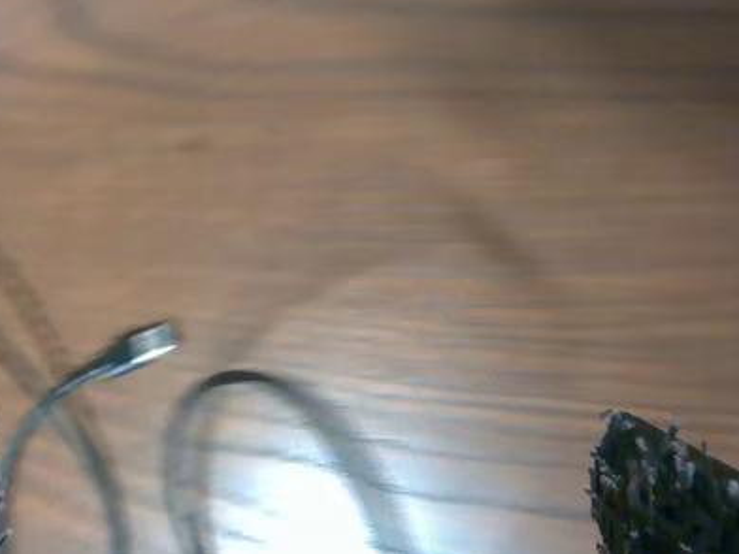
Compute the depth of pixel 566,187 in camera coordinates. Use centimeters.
22.1
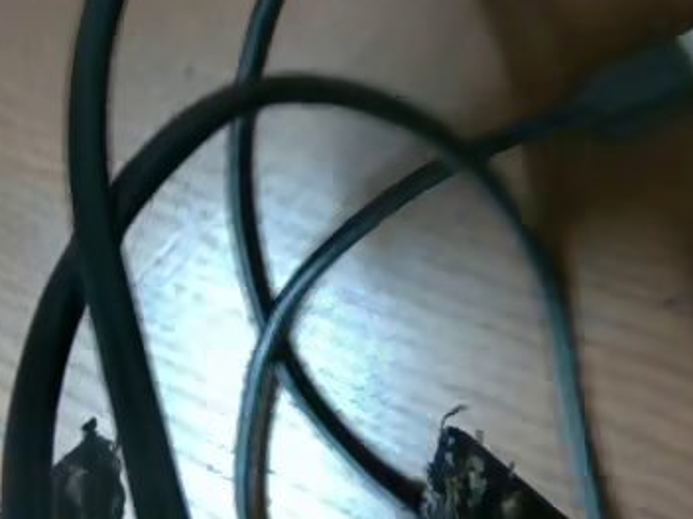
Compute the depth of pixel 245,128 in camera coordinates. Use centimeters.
13.9
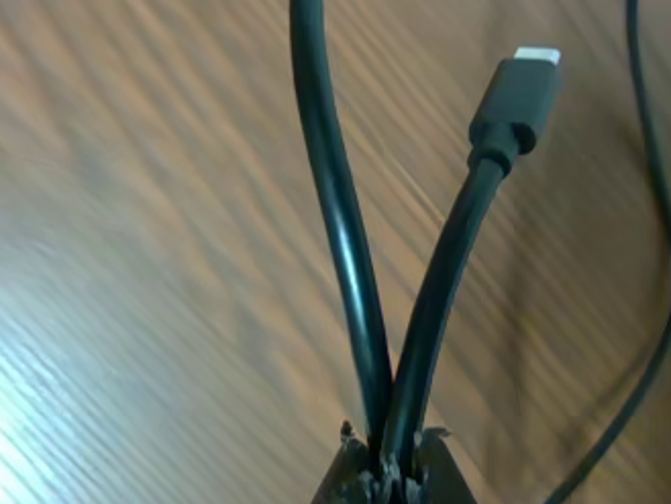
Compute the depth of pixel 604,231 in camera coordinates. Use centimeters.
27.1
